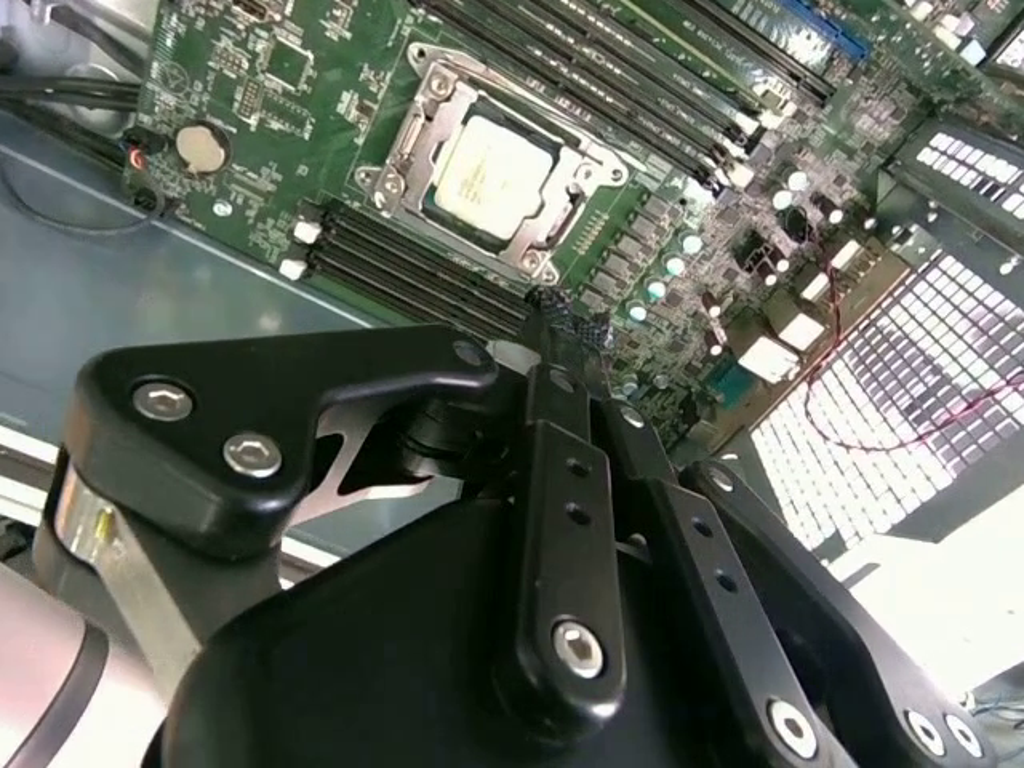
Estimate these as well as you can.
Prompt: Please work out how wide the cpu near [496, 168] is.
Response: Around 4.6 cm, I'd say.

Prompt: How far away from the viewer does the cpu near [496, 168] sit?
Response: The cpu near [496, 168] sits about 26.5 cm away.

